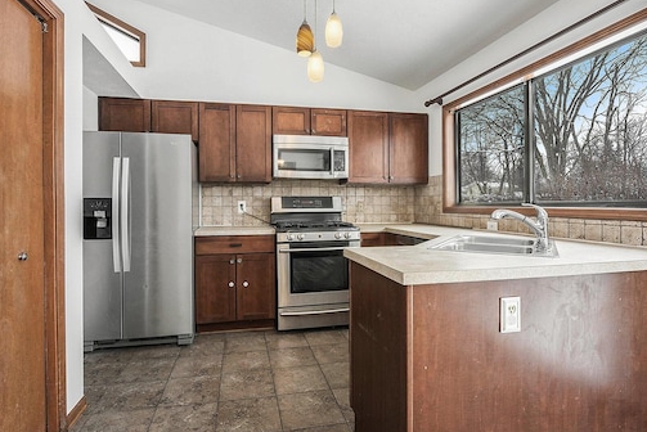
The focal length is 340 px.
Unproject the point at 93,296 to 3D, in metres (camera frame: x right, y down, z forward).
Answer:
(-1.87, 0.65, 2.75)

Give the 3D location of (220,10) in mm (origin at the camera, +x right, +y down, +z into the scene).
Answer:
(-1036, -2059, 3355)

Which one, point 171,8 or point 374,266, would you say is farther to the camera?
point 171,8

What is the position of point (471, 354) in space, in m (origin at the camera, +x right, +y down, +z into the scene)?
(0.52, 0.48, 1.24)

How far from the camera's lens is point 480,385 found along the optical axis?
4.12 feet

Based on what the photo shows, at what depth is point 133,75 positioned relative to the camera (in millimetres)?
3326

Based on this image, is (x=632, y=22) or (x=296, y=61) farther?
(x=296, y=61)

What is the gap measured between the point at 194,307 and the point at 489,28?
11.2ft

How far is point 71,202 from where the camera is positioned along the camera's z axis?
1.83m

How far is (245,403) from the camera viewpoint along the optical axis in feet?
6.73

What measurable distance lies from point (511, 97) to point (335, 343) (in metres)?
2.57

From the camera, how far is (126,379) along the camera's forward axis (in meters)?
2.31

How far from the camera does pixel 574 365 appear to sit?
4.50 feet

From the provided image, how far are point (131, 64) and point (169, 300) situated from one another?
2.42 metres

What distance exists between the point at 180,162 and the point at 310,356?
1.91 metres

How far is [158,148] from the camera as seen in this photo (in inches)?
110

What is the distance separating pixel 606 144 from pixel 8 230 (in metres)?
3.20

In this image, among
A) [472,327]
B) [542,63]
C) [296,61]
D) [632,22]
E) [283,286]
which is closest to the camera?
[472,327]

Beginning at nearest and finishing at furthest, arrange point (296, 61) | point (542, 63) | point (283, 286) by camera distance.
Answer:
point (542, 63) → point (283, 286) → point (296, 61)

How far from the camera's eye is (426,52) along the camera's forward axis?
3.25 metres

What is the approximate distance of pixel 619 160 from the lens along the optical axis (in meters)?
2.08

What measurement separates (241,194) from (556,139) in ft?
9.60
